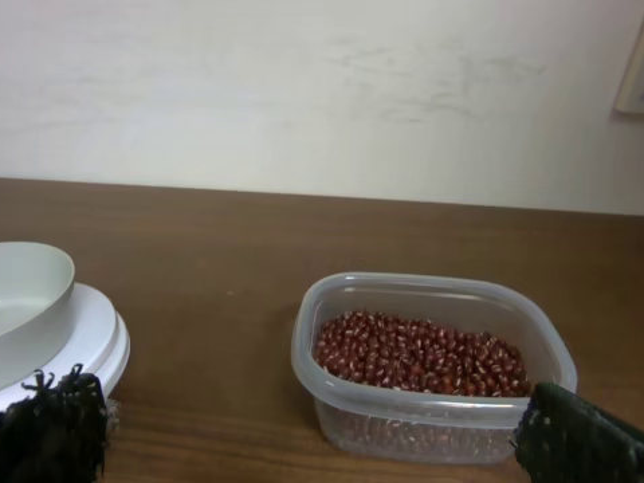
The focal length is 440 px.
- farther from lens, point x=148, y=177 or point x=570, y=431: point x=148, y=177
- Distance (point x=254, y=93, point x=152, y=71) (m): 0.136
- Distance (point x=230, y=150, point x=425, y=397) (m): 0.475
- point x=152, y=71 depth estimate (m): 0.565
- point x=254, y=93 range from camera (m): 0.569
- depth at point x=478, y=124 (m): 0.565
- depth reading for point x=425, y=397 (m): 0.221
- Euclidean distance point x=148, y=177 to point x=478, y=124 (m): 0.467
